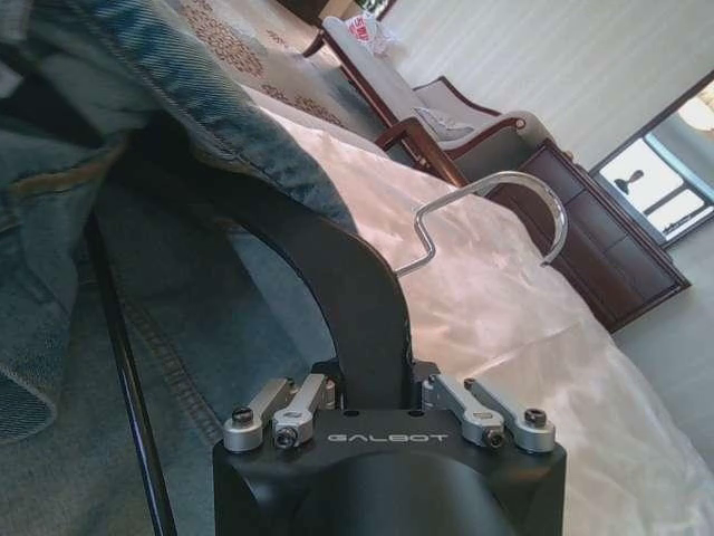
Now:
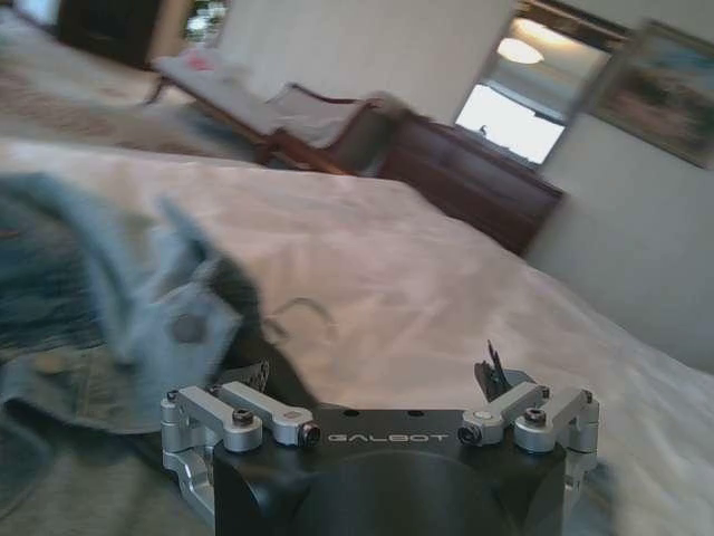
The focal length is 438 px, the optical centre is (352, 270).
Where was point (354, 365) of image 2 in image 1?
hidden
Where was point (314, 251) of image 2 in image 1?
[400, 259]
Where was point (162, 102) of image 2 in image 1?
[316, 58]
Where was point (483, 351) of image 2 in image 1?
hidden
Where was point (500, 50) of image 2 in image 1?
[681, 110]
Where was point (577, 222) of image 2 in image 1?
[690, 319]
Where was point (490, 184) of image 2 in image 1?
[607, 245]
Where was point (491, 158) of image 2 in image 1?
[620, 219]
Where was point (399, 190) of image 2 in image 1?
[509, 220]
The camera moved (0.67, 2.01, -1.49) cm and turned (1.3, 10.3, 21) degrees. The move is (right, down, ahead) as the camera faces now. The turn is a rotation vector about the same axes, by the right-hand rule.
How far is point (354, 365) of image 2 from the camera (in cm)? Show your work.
Same point in image 1: hidden, so can't triangulate
Estimated depth: about 43.4 cm
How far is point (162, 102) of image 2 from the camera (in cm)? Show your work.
Same point in image 1: (316, 58)
Lens distortion: small
With the camera's turn undone = (316, 58) rotated by (-1.3, -10.3, -21) degrees = (161, 103)
Shift in x = 161 - 162 = -1 px, too small to triangulate
Estimated depth: about 365.6 cm
